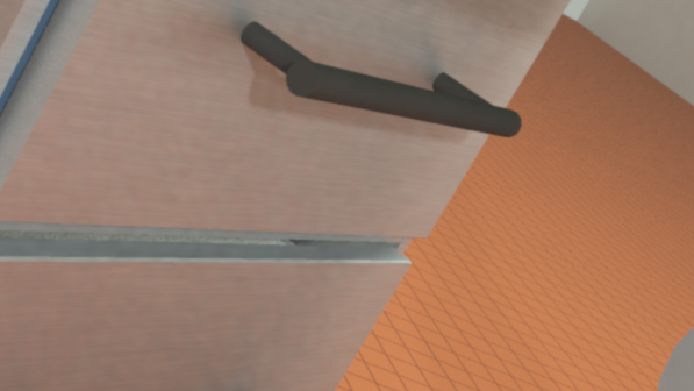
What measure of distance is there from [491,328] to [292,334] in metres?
0.623

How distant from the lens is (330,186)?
54.2 centimetres

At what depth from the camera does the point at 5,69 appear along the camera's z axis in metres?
0.387

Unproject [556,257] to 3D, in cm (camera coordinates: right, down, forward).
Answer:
(22.8, 6.8, 157.2)

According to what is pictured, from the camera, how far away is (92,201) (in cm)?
43.2

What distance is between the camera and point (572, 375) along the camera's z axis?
3.932 ft

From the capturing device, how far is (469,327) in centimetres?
116.5

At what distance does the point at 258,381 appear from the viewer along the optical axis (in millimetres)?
592

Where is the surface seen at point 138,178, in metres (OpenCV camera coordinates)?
(-0.064, -0.005, 0.444)

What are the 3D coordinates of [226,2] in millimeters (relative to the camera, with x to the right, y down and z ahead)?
(-36, -57, 426)

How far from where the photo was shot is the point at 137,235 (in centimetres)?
70.5

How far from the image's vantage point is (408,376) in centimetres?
98.7

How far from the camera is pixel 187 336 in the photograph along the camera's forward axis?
1.722ft
